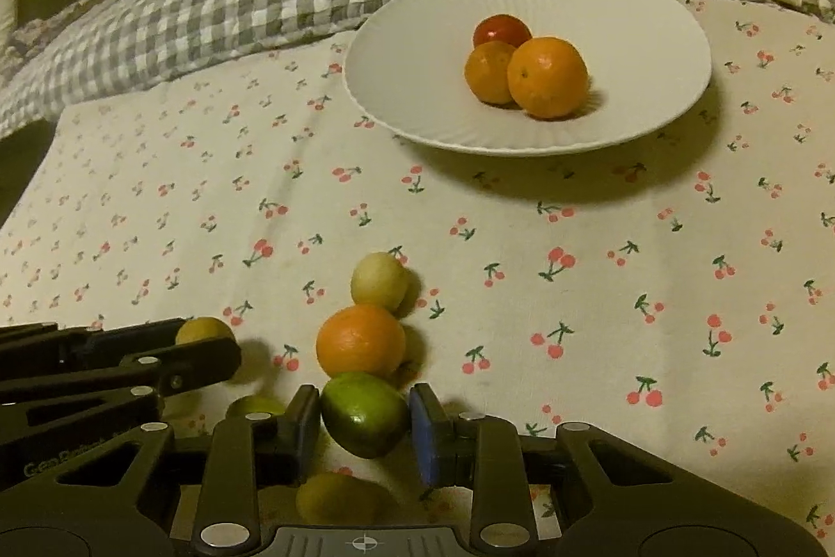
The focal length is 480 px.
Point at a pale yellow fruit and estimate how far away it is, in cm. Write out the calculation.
Pixel: (380, 282)
Endpoints: (352, 272), (409, 288)
Size in the image = √((409 - 352)² + (288 - 272)²) = 59 px
Actual size ≈ 2.5 cm
Distance = focal length × actual size / size in the image = 480 × 2.5 / 59 = 20.3 cm
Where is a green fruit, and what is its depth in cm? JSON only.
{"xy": [364, 415], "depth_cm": 13.1}
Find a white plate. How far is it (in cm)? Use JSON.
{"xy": [654, 31], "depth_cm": 21.5}
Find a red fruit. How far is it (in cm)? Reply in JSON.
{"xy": [501, 31], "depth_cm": 24.5}
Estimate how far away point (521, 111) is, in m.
0.24
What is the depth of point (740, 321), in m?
0.15
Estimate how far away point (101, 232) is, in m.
0.33
